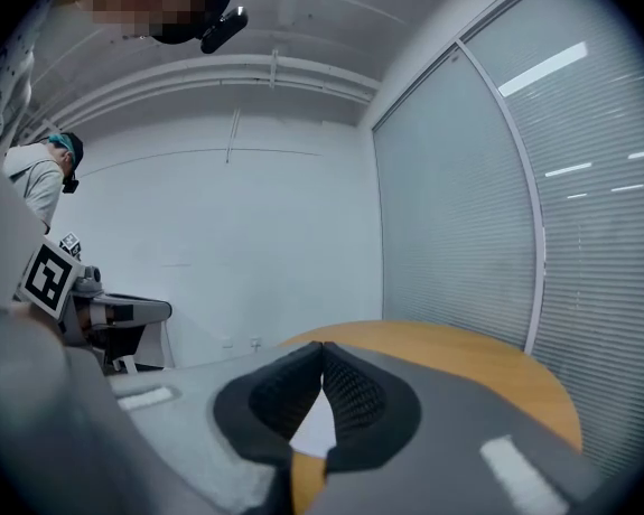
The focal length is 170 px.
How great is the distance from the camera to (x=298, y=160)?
1.57 meters

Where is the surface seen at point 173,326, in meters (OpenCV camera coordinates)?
(-1.373, 0.627, 1.187)

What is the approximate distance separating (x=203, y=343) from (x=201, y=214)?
1173 millimetres

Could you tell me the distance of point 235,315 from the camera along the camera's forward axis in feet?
4.45

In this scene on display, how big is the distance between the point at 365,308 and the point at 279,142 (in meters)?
1.91

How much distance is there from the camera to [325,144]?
1654 millimetres

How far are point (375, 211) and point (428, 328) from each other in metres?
1.10

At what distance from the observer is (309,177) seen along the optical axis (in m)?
1.59

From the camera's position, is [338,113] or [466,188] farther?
[338,113]

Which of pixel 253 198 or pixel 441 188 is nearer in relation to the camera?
pixel 441 188

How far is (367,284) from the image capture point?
1606 millimetres

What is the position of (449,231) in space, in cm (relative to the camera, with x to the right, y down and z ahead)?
(72.3, -15.2, 82.0)

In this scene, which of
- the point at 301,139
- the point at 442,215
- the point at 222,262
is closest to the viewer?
the point at 442,215

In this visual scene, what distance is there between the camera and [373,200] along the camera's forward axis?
60.17 inches

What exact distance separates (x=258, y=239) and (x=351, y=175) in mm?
1163

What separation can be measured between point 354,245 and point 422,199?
79.5 centimetres

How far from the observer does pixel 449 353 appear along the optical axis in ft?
1.63

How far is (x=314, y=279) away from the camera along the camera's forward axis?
5.073ft

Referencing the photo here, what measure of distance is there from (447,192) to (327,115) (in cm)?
172.5

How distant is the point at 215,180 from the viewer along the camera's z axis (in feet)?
4.42

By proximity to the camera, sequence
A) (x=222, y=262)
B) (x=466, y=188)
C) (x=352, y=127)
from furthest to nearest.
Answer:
(x=352, y=127) → (x=222, y=262) → (x=466, y=188)

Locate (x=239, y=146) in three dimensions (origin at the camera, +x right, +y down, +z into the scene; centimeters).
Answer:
(-82.2, -111.2, 141.1)

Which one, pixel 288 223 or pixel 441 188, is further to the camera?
pixel 288 223
